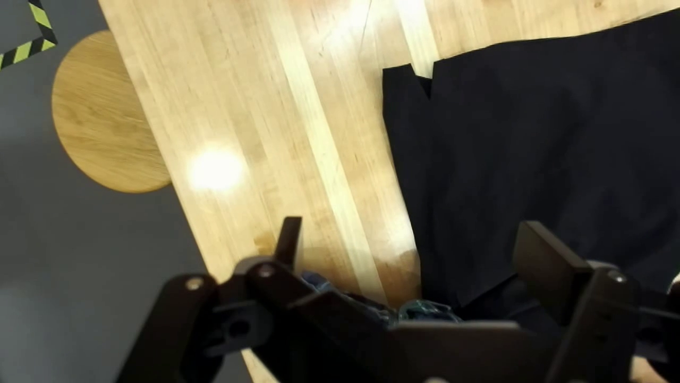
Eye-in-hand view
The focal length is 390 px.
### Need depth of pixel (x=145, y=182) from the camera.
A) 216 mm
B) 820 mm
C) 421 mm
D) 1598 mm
B)

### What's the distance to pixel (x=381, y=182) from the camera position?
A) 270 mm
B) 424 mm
B)

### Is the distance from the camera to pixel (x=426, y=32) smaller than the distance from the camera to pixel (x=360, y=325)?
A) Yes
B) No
B)

